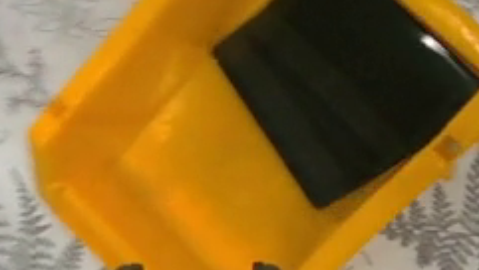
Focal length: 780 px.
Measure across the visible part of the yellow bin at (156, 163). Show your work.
True size ≈ 11.8 cm
Edges: (132, 11), (379, 232)
Apparent size = √((379 − 132)² + (232 − 11)²) = 331 px
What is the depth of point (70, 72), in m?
0.381
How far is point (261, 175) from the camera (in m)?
0.351
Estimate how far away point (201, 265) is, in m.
0.359
